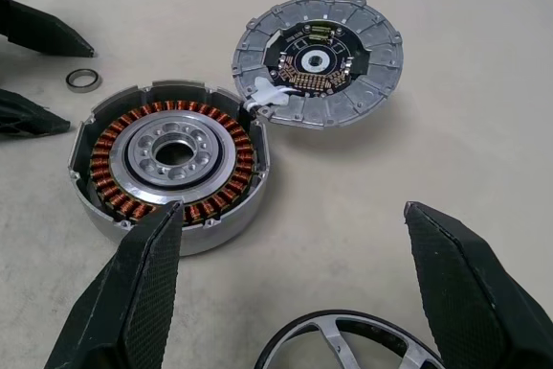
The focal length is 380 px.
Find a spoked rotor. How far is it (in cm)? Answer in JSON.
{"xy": [349, 356], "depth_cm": 13.4}
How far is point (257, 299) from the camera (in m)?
0.161
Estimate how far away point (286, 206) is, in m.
0.193
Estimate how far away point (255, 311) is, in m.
0.158
